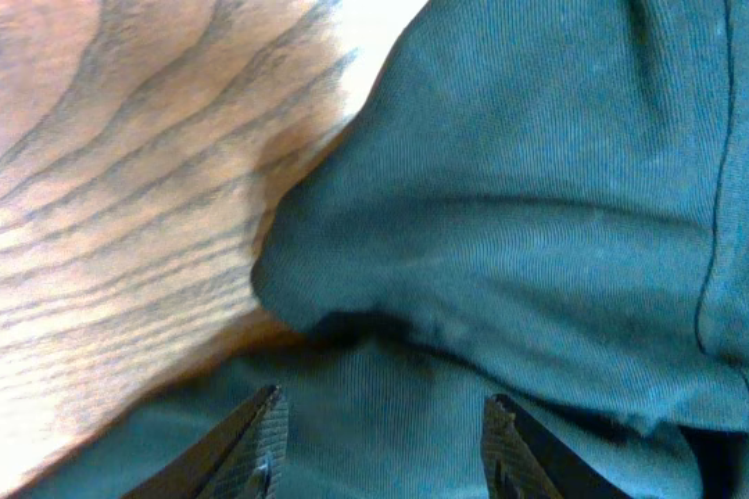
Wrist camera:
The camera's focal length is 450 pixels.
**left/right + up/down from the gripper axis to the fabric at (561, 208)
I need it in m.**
It's 0.049 metres to the right and 0.027 metres up in the gripper's frame.

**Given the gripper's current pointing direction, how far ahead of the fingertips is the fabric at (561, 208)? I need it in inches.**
About 1.9 inches, forward only.

